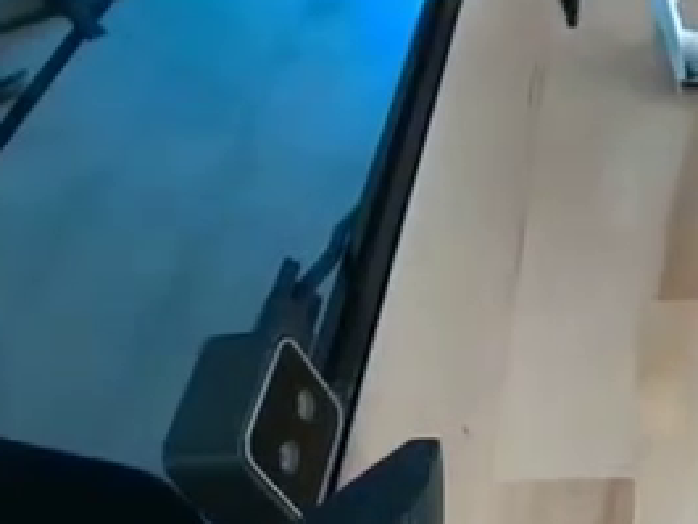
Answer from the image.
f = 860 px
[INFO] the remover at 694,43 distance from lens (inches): 14.0
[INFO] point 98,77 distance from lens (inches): 99.0
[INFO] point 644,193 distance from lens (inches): 12.8
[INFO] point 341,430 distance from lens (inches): 11.0
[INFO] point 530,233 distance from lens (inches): 13.0
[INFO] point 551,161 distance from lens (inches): 14.0
